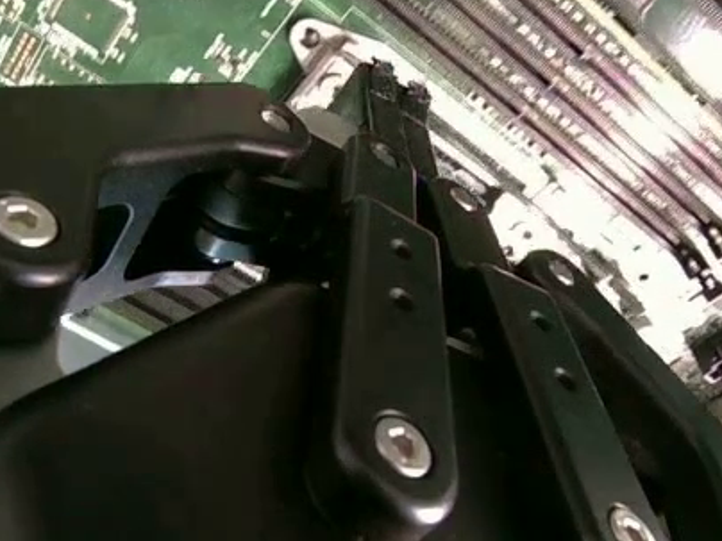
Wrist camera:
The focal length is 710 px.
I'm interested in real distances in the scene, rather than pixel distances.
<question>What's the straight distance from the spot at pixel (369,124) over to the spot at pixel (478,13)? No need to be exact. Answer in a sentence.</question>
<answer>The spot at pixel (478,13) lies at a distance from the spot at pixel (369,124) of about 49 millimeters.</answer>
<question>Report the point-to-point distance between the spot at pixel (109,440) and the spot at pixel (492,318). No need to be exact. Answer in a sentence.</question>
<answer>A string stretched from the spot at pixel (109,440) to the spot at pixel (492,318) would measure 58 millimeters.</answer>
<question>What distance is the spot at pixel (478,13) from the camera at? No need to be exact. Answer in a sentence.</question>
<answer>From where the picture was taken, the spot at pixel (478,13) is about 168 millimeters away.</answer>
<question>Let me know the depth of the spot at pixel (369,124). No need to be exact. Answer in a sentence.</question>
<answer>Measured from the camera, the spot at pixel (369,124) is 140 millimeters away.</answer>
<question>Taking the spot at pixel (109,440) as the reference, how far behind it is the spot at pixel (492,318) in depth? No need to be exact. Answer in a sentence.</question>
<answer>The offset in depth of the spot at pixel (492,318) relative to the spot at pixel (109,440) is 40 millimeters.</answer>
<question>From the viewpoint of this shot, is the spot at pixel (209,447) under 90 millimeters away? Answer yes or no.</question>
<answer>Yes</answer>
